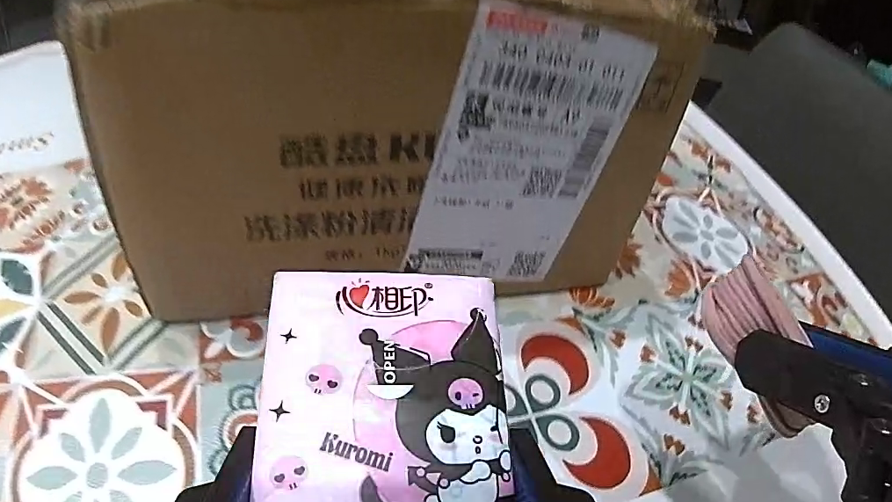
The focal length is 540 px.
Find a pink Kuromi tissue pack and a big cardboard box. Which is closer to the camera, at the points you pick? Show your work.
Pink Kuromi tissue pack: pixel (382, 465), depth ≈ 9.4 cm
Big cardboard box: pixel (265, 76), depth ≈ 15.2 cm
Depths: 9.4 < 15.2
Answer: pink Kuromi tissue pack
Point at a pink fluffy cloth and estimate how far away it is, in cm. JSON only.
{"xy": [743, 302], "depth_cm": 14.0}
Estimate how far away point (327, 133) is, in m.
0.172
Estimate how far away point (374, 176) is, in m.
0.189
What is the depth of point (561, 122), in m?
0.183
